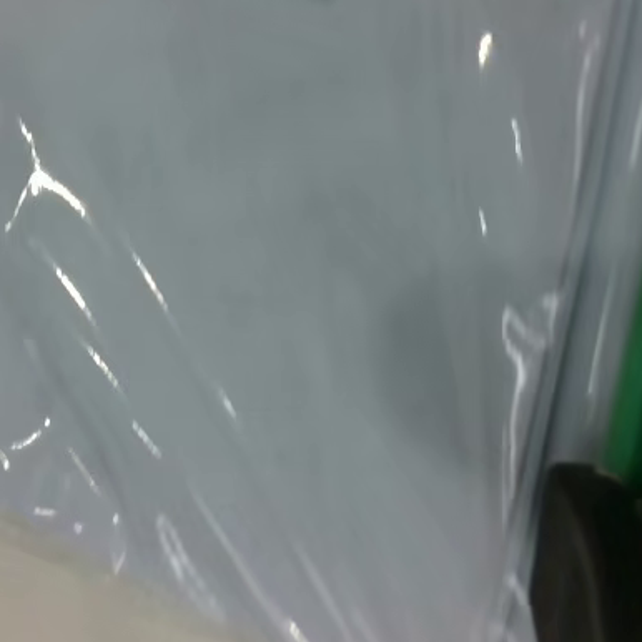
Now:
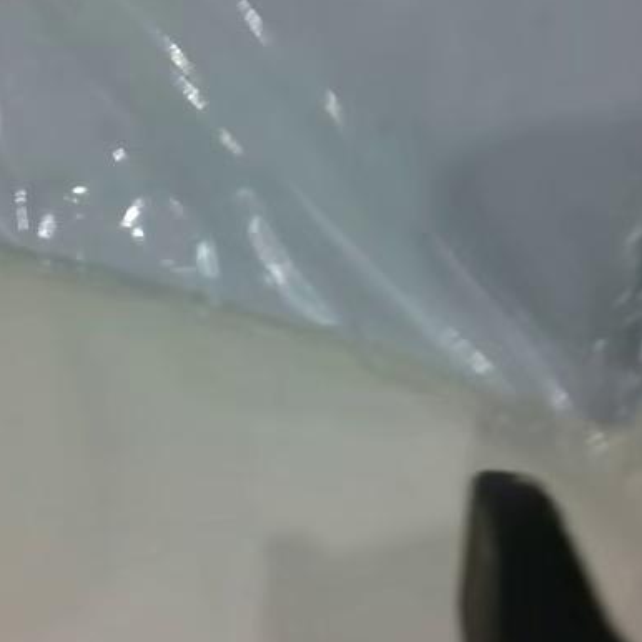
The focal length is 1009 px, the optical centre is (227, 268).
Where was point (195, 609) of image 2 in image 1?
out of view
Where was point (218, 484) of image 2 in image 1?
out of view
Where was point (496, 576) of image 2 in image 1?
on the gripper
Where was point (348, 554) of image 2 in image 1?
out of view
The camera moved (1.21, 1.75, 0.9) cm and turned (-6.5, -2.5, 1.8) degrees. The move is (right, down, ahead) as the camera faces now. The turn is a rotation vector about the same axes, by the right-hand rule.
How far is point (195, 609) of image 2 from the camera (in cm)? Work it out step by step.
Same point in image 1: out of view, so can't triangulate
Estimated depth: about 19.0 cm
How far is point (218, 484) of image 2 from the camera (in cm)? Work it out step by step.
Same point in image 1: out of view, so can't triangulate
Estimated depth: about 18.9 cm
